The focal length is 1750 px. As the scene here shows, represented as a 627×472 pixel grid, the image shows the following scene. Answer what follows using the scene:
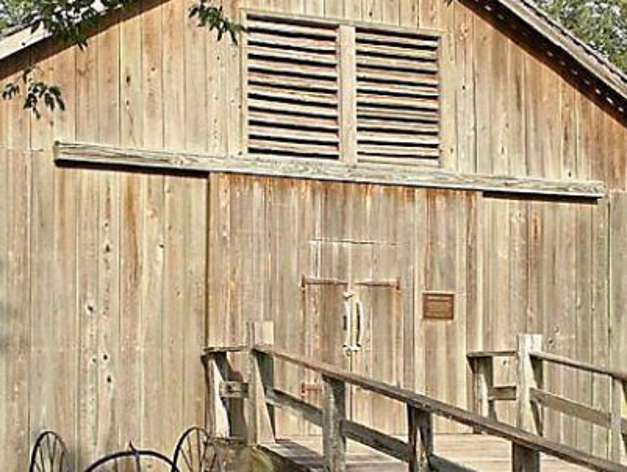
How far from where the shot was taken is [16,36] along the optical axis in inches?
602

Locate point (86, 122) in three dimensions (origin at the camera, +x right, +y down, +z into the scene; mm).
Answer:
(-2068, -1032, 15827)

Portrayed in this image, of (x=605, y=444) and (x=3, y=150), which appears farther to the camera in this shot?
(x=605, y=444)

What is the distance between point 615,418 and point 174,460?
13.0 ft

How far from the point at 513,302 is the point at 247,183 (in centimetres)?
331

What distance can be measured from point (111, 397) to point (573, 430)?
529 cm

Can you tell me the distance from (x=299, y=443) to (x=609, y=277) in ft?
15.5

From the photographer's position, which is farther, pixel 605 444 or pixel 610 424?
pixel 605 444

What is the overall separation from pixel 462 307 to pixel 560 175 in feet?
6.36

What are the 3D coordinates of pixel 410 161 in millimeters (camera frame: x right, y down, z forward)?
(971, -747, 17575)

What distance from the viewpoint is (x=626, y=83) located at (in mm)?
18766

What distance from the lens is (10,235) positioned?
15432 millimetres

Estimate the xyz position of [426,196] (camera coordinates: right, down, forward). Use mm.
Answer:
(1129, -403, 17633)

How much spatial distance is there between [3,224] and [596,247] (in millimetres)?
6680

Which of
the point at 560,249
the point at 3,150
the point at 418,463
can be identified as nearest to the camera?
the point at 418,463

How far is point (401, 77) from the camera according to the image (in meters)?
17.6

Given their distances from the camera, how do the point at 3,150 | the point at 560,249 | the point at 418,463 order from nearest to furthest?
the point at 418,463 < the point at 3,150 < the point at 560,249

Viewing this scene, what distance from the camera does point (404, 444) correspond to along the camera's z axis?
13302mm

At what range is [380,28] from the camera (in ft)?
57.3

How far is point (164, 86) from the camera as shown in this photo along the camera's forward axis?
53.4 ft

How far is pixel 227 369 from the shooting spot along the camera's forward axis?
636 inches

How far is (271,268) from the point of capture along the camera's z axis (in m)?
16.7

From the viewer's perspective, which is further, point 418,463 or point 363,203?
point 363,203
